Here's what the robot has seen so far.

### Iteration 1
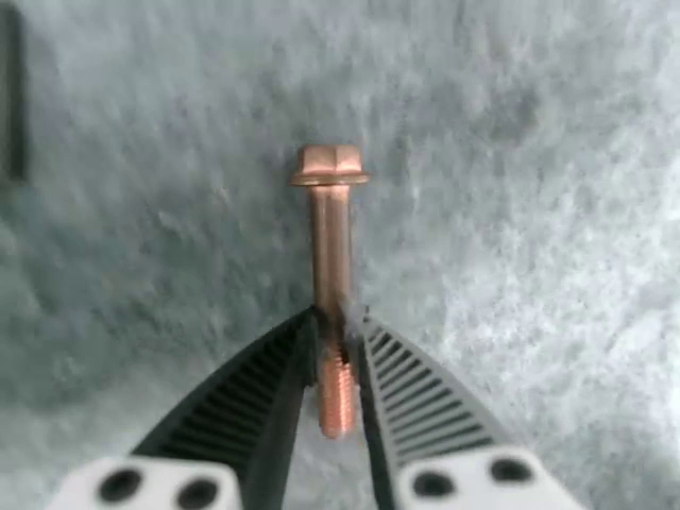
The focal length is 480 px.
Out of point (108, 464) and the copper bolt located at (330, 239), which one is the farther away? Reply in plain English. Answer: It would be the copper bolt located at (330, 239).
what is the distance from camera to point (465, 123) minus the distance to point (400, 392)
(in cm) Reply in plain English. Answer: Close to 4 centimeters.
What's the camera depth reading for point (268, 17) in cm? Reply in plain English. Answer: 12 centimeters, roughly.
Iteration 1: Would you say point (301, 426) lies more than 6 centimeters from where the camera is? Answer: yes
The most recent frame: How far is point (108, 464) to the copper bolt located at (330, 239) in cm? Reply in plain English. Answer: They're about 7 centimeters apart.

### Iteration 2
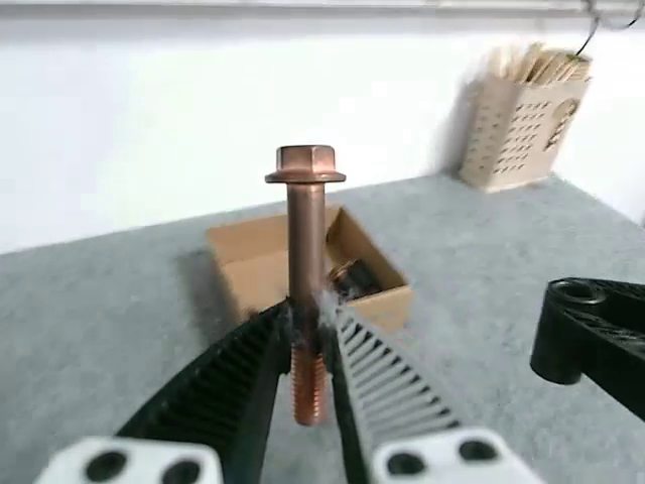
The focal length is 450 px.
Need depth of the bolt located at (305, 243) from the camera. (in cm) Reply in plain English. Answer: 12 centimeters from the camera.
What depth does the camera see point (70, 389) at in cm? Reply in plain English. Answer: Roughly 36 centimeters from the viewpoint.
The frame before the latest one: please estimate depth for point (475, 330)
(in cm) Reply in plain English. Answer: Roughly 14 centimeters from the viewpoint.
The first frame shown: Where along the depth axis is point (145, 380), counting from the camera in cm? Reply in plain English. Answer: It's 12 centimeters away.
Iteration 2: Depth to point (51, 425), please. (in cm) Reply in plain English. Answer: Its depth is about 33 centimeters.
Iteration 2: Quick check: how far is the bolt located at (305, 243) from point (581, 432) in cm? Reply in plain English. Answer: Looks like 35 centimeters.
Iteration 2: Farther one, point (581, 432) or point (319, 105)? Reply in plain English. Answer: Point (319, 105) is further away.
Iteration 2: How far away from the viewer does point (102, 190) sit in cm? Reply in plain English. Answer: Point (102, 190) sits about 48 centimeters away.
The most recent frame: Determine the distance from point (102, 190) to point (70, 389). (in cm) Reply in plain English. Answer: Straight line: 21 centimeters.
